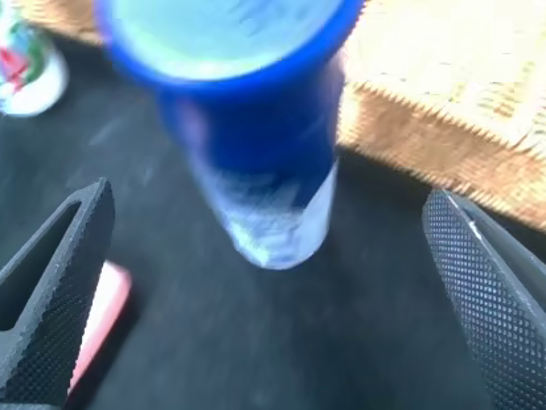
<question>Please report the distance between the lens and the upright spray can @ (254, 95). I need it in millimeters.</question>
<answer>It's roughly 75 millimeters from the lens.</answer>
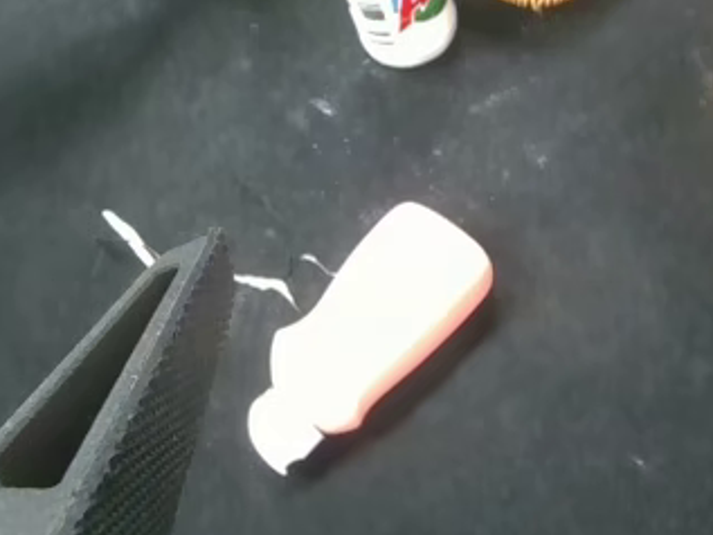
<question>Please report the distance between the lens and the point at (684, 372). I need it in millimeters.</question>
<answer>It's roughly 262 millimeters from the lens.</answer>
